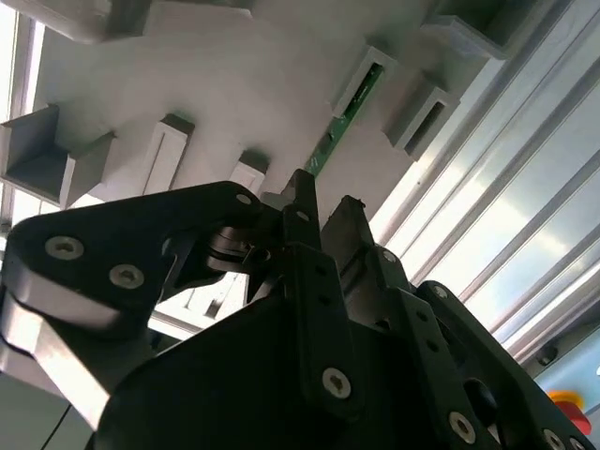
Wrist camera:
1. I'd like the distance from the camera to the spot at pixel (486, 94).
0.200 meters
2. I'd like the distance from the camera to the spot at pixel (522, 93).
0.199 meters
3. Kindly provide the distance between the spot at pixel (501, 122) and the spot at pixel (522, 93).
0.018 meters
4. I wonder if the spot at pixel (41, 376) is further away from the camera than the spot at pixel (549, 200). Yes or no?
no
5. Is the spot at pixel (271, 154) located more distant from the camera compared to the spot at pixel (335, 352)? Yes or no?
yes
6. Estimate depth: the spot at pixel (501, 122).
0.207 meters
